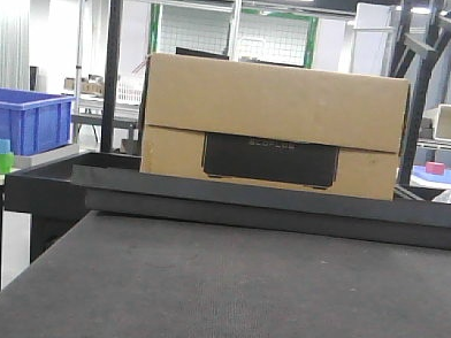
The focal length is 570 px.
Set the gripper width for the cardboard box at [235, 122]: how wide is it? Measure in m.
0.206 m
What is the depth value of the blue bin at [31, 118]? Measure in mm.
1587 mm
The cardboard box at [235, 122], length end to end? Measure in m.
0.448 m
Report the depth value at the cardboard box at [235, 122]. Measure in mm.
976 mm
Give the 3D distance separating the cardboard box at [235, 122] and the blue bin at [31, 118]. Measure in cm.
82.1 cm
